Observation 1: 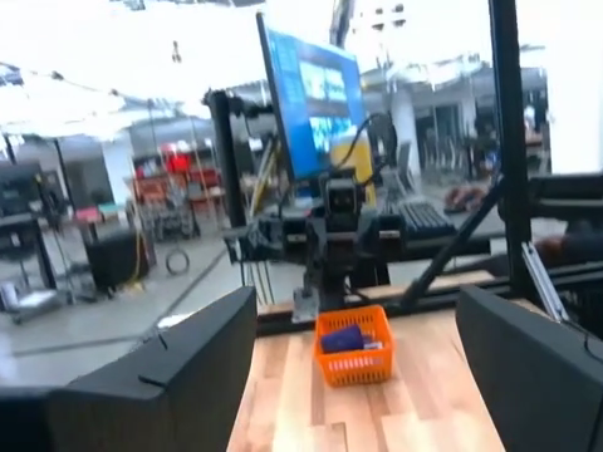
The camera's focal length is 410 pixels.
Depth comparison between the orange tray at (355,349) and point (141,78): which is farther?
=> point (141,78)
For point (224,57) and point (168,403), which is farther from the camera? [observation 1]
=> point (224,57)
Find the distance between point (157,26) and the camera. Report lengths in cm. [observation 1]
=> 445
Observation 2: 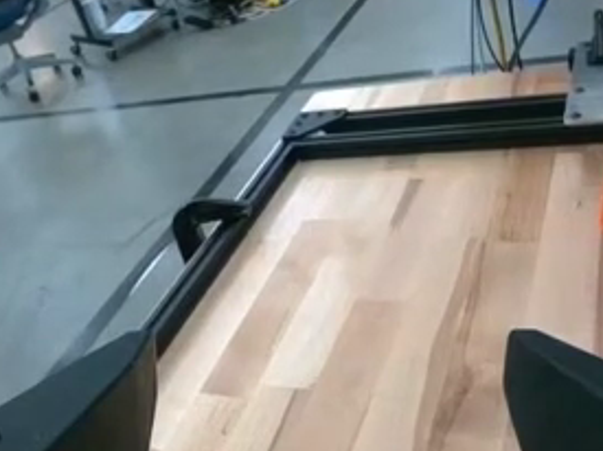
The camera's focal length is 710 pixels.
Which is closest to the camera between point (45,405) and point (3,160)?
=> point (45,405)
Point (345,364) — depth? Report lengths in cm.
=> 51
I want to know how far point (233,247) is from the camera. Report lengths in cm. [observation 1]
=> 122
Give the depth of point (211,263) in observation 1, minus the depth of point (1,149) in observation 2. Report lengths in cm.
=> 151
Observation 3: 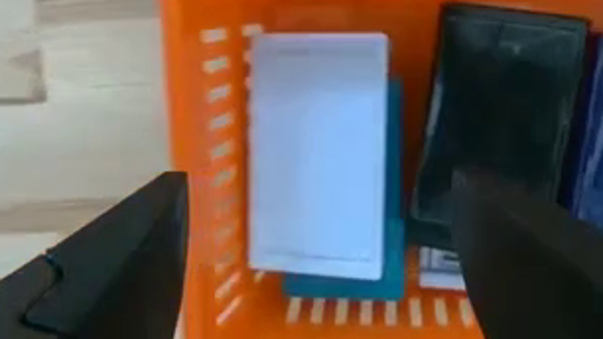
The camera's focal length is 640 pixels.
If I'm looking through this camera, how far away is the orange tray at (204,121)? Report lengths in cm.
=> 15
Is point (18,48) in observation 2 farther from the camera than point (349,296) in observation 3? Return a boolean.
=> True
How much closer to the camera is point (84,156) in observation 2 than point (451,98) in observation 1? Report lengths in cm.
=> 88
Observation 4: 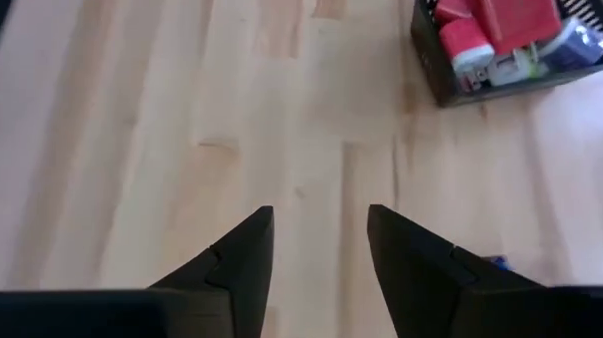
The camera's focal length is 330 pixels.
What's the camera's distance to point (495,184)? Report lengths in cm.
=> 28
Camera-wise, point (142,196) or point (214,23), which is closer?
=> point (142,196)
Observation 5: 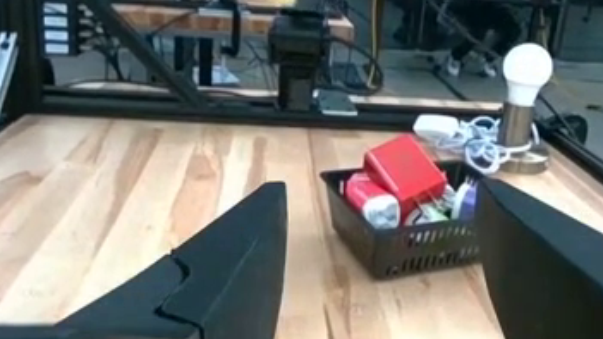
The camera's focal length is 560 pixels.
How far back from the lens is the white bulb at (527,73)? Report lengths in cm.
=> 66
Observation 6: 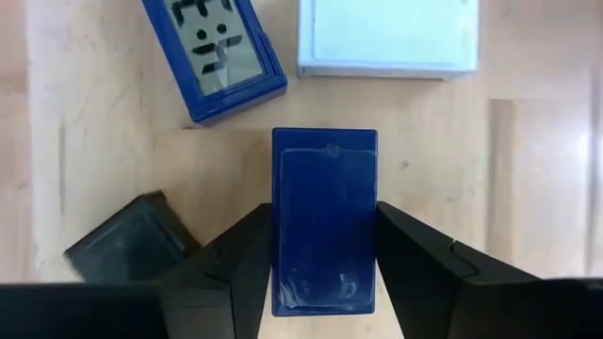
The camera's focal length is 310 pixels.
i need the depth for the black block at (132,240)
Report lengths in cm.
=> 10
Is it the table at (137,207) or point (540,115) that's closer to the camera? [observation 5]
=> table at (137,207)
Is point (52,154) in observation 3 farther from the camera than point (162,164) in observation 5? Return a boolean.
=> False
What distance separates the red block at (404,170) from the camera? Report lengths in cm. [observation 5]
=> 45
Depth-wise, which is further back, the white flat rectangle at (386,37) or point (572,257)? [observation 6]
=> point (572,257)
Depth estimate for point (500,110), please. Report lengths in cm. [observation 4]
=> 30
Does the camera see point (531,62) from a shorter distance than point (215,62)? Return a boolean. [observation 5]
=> True
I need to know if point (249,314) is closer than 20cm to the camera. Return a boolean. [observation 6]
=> True
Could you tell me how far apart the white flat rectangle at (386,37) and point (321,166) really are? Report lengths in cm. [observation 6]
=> 5
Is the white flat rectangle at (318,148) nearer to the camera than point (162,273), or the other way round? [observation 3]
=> point (162,273)
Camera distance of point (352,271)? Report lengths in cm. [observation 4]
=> 25
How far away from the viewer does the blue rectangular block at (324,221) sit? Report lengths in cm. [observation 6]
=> 10
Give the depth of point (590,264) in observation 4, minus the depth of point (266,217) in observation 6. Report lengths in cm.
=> 17
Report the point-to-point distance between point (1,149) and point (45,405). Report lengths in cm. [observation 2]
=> 418
